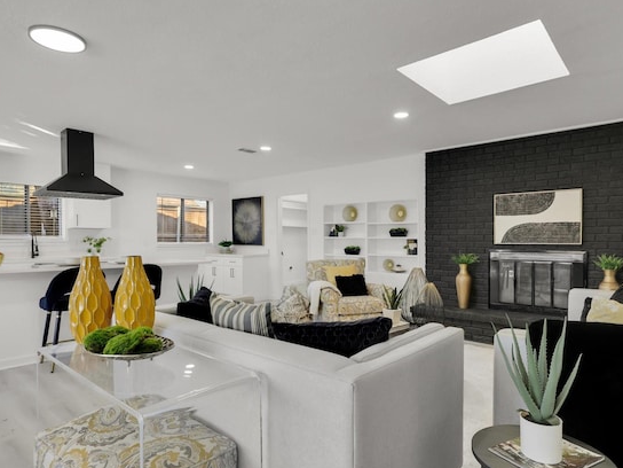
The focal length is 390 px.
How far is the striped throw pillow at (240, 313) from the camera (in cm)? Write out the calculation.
Opposite edges: (210, 312), (271, 319)
Real size ≈ 28.7 cm
Size in pixels = √((271 - 210)² + (319 - 312)²) = 61 px
Distance from the camera = focal length × real size / size in pixels = 390 × 28.7 / 61 = 183.5 cm
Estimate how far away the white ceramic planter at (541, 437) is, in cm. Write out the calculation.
Opposite edges: (555, 417), (555, 464)
Real size ≈ 13.3 cm
Size in pixels = 464 - 417 = 47 px
Distance from the camera = focal length × real size / size in pixels = 390 × 13.3 / 47 = 110.4 cm
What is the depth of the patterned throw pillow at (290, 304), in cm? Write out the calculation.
Opposite edges: (270, 305), (309, 305)
Real size ≈ 19.6 cm
Size in pixels = 309 - 270 = 39 px
Distance from the camera = focal length × real size / size in pixels = 390 × 19.6 / 39 = 196.0 cm
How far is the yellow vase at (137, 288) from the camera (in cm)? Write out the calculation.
Opposite edges: (133, 255), (133, 329)
Real size ≈ 35.0 cm
Size in pixels = 329 - 255 = 74 px
Distance from the camera = focal length × real size / size in pixels = 390 × 35.0 / 74 = 184.5 cm
